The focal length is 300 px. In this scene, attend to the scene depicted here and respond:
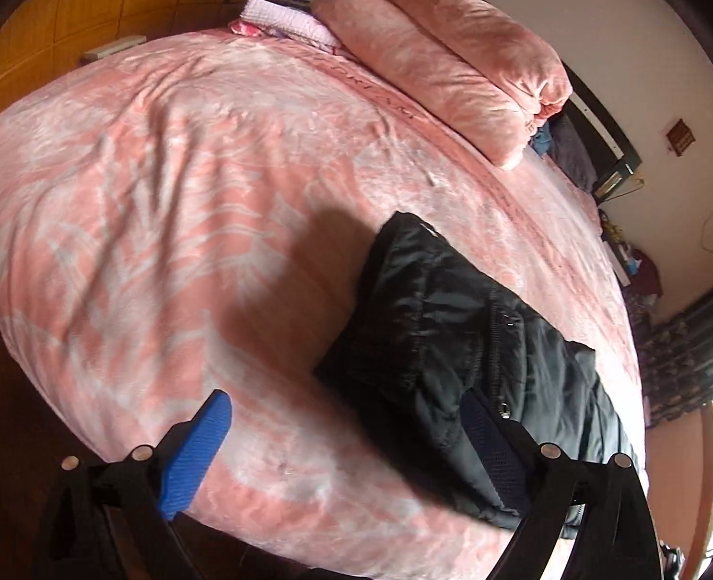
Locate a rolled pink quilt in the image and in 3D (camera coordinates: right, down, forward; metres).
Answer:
(447, 62), at (0.202, -0.498, 0.479)

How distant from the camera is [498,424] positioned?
82 millimetres

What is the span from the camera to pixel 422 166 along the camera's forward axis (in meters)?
0.39

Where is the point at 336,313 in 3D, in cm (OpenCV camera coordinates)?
(-1.4, 1.7, 20.7)

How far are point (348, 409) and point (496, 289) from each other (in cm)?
16.0

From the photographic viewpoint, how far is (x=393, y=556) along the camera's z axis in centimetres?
12.8

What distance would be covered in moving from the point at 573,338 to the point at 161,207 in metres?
0.56

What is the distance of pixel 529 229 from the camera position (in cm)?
48.6

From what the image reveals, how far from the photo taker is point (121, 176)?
0.17m

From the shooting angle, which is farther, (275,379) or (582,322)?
(582,322)

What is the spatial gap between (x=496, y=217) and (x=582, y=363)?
25.2cm

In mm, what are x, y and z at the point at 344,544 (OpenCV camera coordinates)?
(-5, 149, 125)

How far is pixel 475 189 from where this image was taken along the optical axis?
0.43 meters

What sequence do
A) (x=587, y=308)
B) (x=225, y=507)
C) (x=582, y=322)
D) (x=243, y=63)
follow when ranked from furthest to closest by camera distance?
(x=587, y=308)
(x=582, y=322)
(x=243, y=63)
(x=225, y=507)

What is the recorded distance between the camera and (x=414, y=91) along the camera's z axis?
1.747ft

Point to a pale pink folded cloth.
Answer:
(288, 24)

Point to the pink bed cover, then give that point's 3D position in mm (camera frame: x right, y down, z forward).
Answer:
(164, 186), at (-150, -84, 187)

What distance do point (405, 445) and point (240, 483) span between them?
0.321ft

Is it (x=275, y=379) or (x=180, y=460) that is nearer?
(x=180, y=460)

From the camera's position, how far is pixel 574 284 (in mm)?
492
